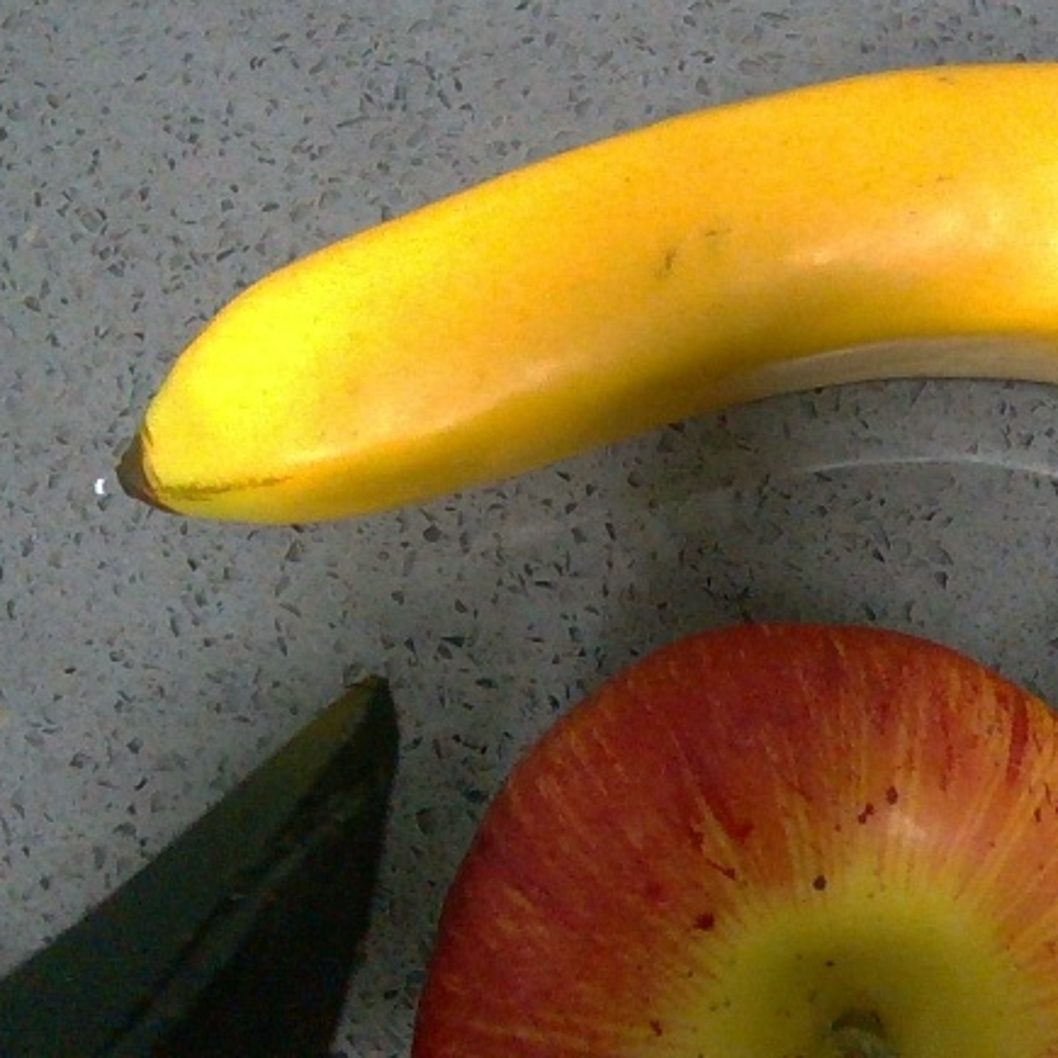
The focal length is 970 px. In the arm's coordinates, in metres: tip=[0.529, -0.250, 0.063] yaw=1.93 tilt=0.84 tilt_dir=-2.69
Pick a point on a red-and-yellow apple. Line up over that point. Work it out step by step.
Red-and-yellow apple: pixel (798, 840)
Where the gripper would land: (750, 692)
Gap right in the image ≈ 0.003 m
Gap up in the image ≈ -0.014 m
Image right, in the arm's axes = (cos(yaw), sin(yaw)) = (cos(1.93), sin(1.93)) = (-0.352, 0.936)
Image up, in the arm's axes = (-sin(yaw), cos(yaw)) = (-0.936, -0.352)
Move = gap right × image right + gap up × image up = 0.003 × (-0.352, 0.936) + (-0.014) × (-0.936, -0.352) = (0.012, 0.008) m
Goal = tip + move = (0.529, -0.250) + (0.012, 0.008) = (0.541, -0.242) m
Distance to move = √(0.012² + 0.008²) = 0.014 m
Already lined up (within 0.02 m)? 0.014 < 0.02, so yes
